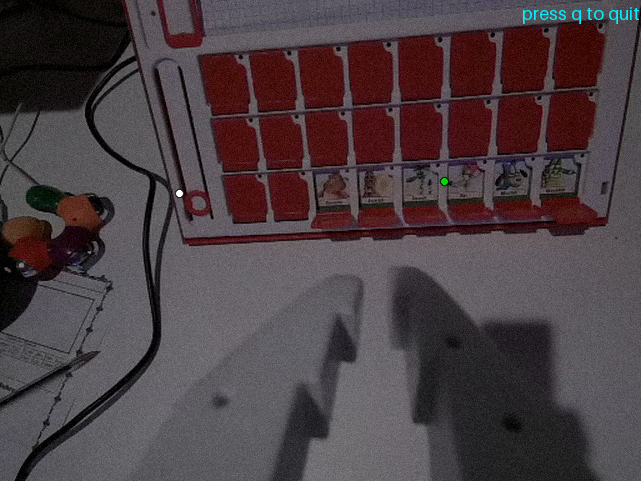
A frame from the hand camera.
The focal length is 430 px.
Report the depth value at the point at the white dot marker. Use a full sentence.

The depth at the point at the white dot marker is 31.8 centimeters.

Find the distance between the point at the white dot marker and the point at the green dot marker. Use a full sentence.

Going straight from the point at the white dot marker to the point at the green dot marker covers 19.0 centimeters.

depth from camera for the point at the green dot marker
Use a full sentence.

From where the picture was taken, the point at the green dot marker is about 30.1 centimeters away.

